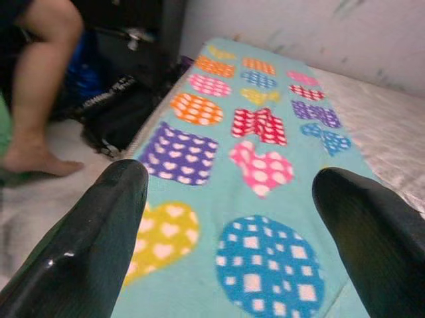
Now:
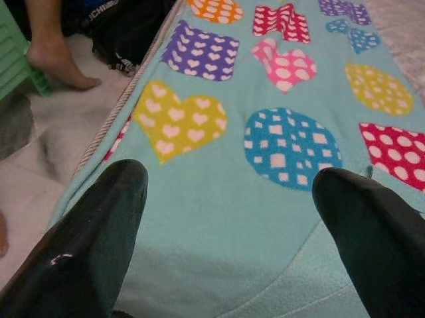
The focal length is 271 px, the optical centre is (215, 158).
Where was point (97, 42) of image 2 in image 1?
[87, 128]
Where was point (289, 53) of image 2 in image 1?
[267, 156]
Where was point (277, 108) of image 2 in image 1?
[253, 216]
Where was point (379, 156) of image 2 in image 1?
hidden
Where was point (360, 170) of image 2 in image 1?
[344, 293]
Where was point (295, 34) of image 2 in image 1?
[272, 136]
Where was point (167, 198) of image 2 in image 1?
out of view
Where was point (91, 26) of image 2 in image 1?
[84, 113]
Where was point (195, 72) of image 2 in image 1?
[170, 175]
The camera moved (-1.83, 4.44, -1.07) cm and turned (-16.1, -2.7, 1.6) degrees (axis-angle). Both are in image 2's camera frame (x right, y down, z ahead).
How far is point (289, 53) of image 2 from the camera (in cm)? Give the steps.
Match in image 1: (267, 156)
Lens distortion: small
Corrected for the turn = (267, 156) rotated by (16.1, 2.7, -1.6) degrees = (282, 75)
Disparity in y = 75 - 53 = 22 px
Pixels from centre = 75 - 158 = -83 px
Depth = (focal length * move down - pixels from centre * move ahead) / disparity = (271 * 4.44 - (-83) * (-1.07)) / 22 = (1203.24 - 88.81) / 22 = 1114.43 / 22 = 50.7 cm
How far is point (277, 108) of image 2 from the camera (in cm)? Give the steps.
Match in image 1: (253, 216)
Lens distortion: small
Corrected for the turn = (253, 216) rotated by (16.1, 2.7, -1.6) degrees = (266, 138)
Disparity in y = 138 - 108 = 30 px
Pixels from centre = 138 - 158 = -20 px
Depth = (focal length * move down - pixels from centre * move ahead) / disparity = (271 * 4.44 - (-20) * (-1.07)) / 30 = (1203.24 - 21.4) / 30 = 1181.84 / 30 = 39.4 cm
